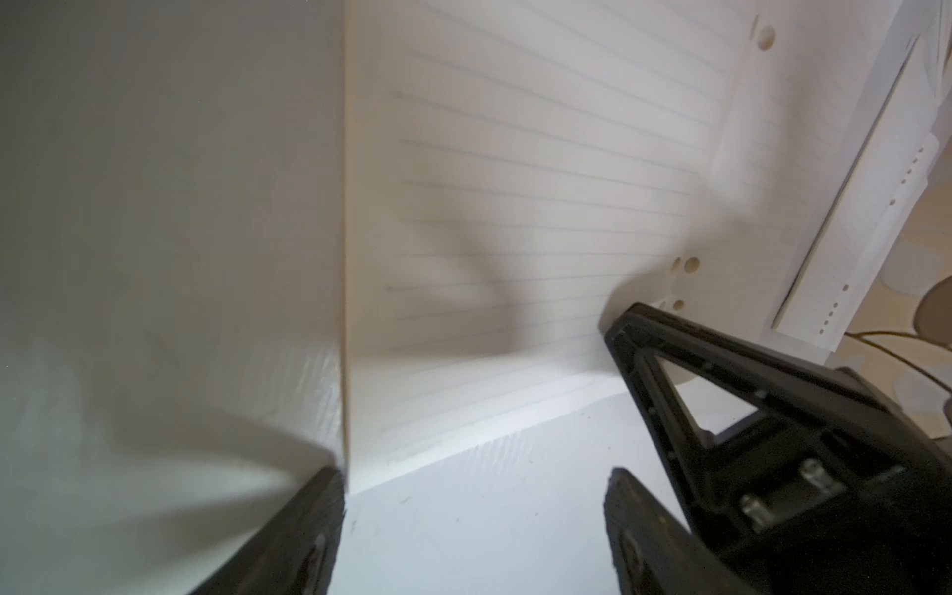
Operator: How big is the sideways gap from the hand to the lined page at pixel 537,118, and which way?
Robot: From here, 1.7 centimetres right.
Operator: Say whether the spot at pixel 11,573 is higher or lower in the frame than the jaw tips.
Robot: The spot at pixel 11,573 is lower in the frame.
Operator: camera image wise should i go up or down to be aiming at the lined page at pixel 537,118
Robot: Up, as the camera sees it.
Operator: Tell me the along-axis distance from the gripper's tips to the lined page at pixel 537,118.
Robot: 3.8 centimetres more.
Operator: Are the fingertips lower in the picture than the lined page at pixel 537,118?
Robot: Yes.
